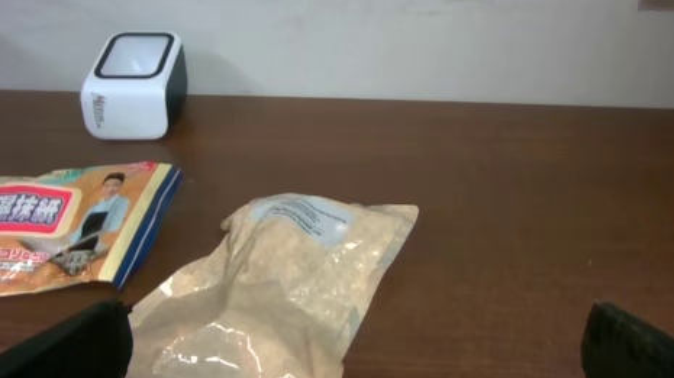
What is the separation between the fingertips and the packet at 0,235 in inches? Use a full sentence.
The packet at 0,235 lies roughly 13.4 in from the fingertips.

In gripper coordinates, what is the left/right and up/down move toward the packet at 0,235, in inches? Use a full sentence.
The alignment correction needed for the packet at 0,235 in the gripper frame is 9.9 in left and 4.6 in down.

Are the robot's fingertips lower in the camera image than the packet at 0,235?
Yes.

